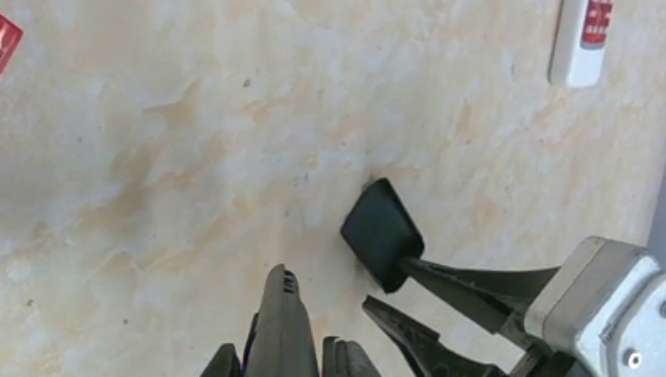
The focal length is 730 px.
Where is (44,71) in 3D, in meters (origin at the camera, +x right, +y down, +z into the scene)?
(-0.092, -0.037, 0.233)

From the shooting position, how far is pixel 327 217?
1.196 feet

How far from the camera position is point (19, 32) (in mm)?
192

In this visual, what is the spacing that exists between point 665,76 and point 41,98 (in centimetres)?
63.5

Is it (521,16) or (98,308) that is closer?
(98,308)

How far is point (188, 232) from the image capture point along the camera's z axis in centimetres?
29.5

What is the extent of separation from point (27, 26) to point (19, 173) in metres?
0.046

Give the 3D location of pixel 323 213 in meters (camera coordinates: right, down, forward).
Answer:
(-0.005, 0.013, 0.362)

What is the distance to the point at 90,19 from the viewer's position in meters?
0.242

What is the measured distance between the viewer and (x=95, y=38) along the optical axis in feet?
0.805

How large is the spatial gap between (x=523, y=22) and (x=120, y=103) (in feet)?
0.972

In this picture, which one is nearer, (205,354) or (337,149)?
(205,354)

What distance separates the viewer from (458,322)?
19.87 inches

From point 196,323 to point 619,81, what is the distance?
17.90 inches

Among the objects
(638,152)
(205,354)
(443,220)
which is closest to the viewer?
(205,354)

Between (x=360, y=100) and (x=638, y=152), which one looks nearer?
(x=360, y=100)

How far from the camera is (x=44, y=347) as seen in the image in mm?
253

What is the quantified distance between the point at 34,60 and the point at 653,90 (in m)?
0.609

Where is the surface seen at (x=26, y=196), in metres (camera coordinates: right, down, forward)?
(-0.101, 0.003, 0.237)

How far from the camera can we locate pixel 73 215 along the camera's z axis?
253mm

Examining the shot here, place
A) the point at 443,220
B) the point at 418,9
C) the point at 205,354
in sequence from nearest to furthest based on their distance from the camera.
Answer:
1. the point at 205,354
2. the point at 418,9
3. the point at 443,220

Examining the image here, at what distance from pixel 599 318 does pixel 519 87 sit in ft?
0.950

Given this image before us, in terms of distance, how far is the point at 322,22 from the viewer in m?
0.330
